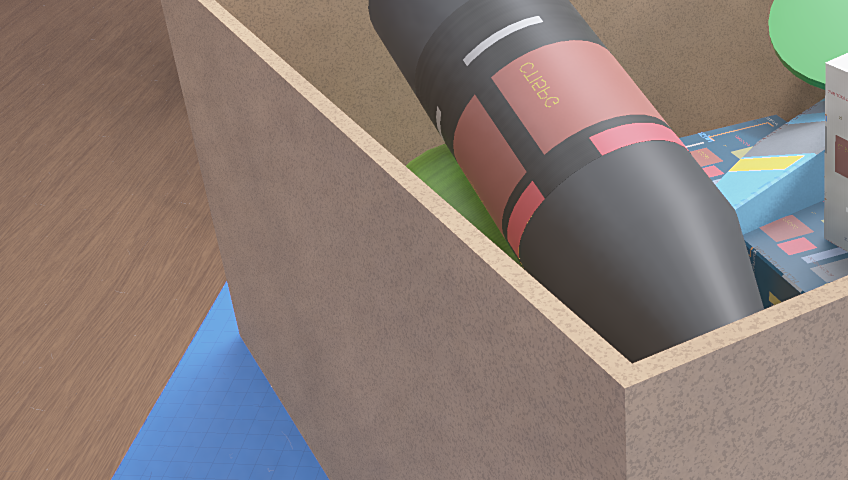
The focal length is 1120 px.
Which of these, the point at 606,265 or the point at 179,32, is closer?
the point at 606,265

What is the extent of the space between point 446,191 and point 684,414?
20.9 centimetres

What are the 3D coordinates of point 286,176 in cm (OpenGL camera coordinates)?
(-4.0, 1.8, -32.3)

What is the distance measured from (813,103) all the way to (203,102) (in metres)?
0.34

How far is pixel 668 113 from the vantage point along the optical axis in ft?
1.78

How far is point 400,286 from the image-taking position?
0.839 feet

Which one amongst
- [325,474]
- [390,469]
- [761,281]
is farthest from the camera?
[325,474]

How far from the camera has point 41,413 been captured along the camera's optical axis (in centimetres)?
192.0

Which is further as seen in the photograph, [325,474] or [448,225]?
[325,474]

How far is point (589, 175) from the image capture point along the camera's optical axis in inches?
12.17

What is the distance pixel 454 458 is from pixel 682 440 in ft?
0.29

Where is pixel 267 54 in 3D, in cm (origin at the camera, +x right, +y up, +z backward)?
(-4.3, 5.1, -30.8)

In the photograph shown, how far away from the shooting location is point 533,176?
31.9 centimetres

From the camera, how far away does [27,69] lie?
11.210 feet

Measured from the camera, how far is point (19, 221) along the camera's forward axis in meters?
2.55

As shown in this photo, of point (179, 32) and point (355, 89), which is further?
point (355, 89)

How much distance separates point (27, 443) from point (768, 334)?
1.85m

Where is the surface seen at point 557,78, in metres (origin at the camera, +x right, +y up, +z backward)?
(0.039, 0.047, -0.329)

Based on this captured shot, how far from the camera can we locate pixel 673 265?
0.29m

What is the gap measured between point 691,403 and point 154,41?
3.51 metres

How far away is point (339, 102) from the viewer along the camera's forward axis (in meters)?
0.46

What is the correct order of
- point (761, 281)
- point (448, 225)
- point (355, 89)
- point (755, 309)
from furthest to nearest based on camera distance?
1. point (355, 89)
2. point (761, 281)
3. point (755, 309)
4. point (448, 225)

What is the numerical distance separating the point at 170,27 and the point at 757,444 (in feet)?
0.97
